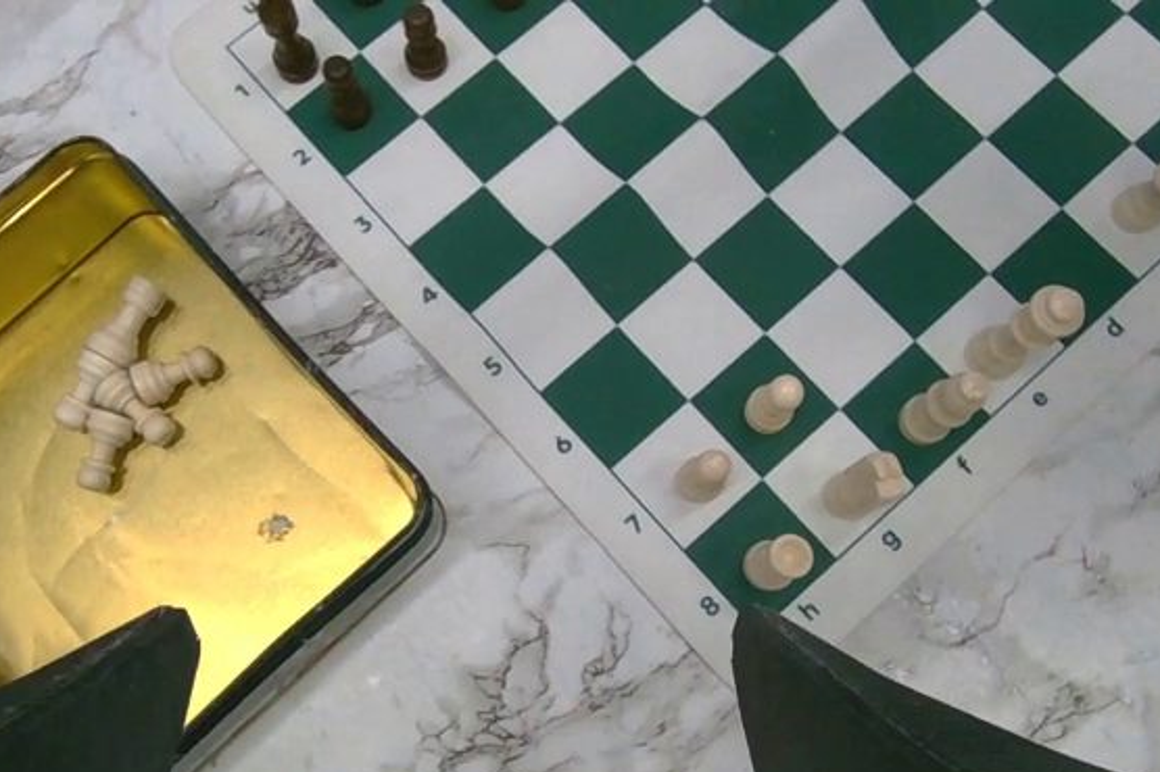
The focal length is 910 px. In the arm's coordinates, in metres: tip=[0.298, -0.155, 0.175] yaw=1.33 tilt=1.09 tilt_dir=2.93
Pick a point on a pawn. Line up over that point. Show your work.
Pawn: at (948, 405)
Where the gripper would land: (505, 666)
Gap right in the image ~ 0.141 m
Gap up in the image ~ 0.078 m
Image right, in the arm's axes = (cos(yaw), sin(yaw)) = (cos(1.33), sin(1.33)) = (0.238, 0.971)
Image up, in the arm's axes = (-sin(yaw), cos(yaw)) = (-0.971, 0.238)
Move = gap right * image right + gap up * image up = 0.141 * (0.238, 0.971) + 0.078 * (-0.971, 0.238) = (-0.042, 0.155) m
Goal = tip + move = (0.298, -0.155) + (-0.042, 0.155) = (0.256, 0.000) m
Length of the move = sqrt((-0.042)**2 + 0.155**2) = 0.161 m
Lined up already (within 0.02 m)? 0.161 >= 0.02, so no
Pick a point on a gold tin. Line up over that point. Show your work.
Gold tin: at (259, 526)
Where the gripper would land: (505, 666)
Gap right in the image ~ -0.085 m
Gap up in the image ~ 0.049 m
Image right, in the arm's axes = (cos(yaw), sin(yaw)) = (cos(1.33), sin(1.33)) = (0.238, 0.971)
Image up, in the arm's axes = (-sin(yaw), cos(yaw)) = (-0.971, 0.238)
Move = gap right * image right + gap up * image up = -0.085 * (0.238, 0.971) + 0.049 * (-0.971, 0.238) = (-0.068, -0.071) m
Goal = tip + move = (0.298, -0.155) + (-0.068, -0.071) = (0.230, -0.226) m
Length of the move = sqrt((-0.068)**2 + (-0.071)**2) = 0.098 m
Lined up already (within 0.02 m)? 0.098 >= 0.02, so no
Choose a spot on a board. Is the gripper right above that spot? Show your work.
Board: at (695, 197)
Where the gripper would land: (505, 666)
Gap right in the image ~ 0.070 m
Gap up in the image ~ 0.167 m
Image right, in the arm's axes = (cos(yaw), sin(yaw)) = (cos(1.33), sin(1.33)) = (0.238, 0.971)
Image up, in the arm's axes = (-sin(yaw), cos(yaw)) = (-0.971, 0.238)
Move = gap right * image right + gap up * image up = 0.070 * (0.238, 0.971) + 0.167 * (-0.971, 0.238) = (-0.145, 0.108) m
Goal = tip + move = (0.298, -0.155) + (-0.145, 0.108) = (0.153, -0.047) m
Length of the move = sqrt((-0.145)**2 + 0.108**2) = 0.181 m
Lined up (within 0.02 m)? 0.181 >= 0.02, so no
